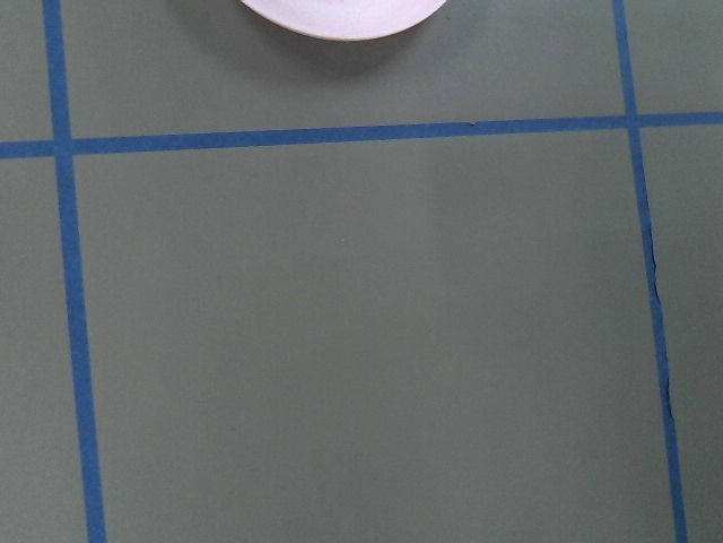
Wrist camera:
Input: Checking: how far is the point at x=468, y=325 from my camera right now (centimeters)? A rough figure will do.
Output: 37
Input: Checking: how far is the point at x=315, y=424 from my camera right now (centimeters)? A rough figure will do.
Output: 34
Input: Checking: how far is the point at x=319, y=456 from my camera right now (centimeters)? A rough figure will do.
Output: 34
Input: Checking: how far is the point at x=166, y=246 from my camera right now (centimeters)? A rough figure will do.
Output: 33
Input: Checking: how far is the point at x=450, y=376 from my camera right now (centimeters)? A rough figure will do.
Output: 36
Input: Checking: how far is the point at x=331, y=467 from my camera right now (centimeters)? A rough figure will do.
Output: 34
